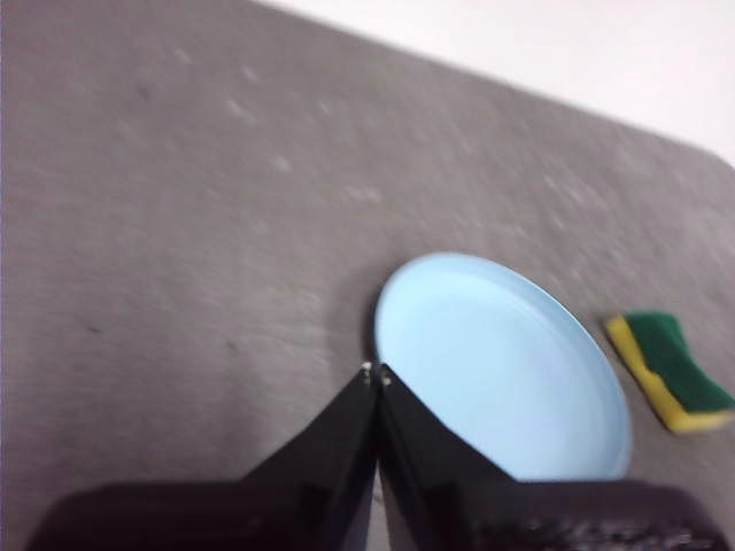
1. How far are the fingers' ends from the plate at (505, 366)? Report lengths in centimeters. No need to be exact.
28 cm
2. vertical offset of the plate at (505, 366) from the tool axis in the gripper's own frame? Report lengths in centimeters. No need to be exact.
13 cm down
